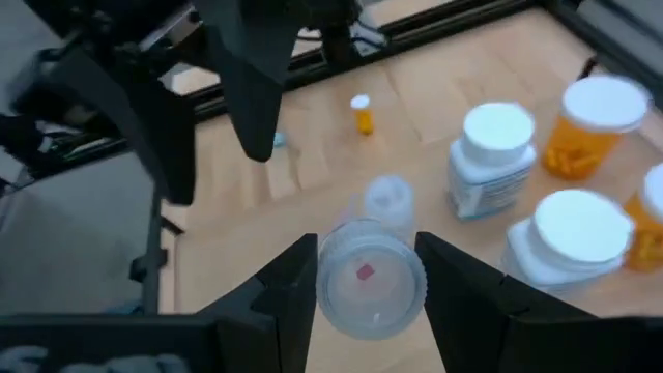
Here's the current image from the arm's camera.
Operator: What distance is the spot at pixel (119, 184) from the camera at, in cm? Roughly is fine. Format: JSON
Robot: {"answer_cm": 177}
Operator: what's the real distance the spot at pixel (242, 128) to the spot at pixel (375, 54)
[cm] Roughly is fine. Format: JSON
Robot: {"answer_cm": 53}
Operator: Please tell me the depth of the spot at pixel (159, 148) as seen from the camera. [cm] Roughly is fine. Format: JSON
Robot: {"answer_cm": 14}
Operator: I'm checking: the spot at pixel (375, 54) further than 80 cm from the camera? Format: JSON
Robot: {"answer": false}
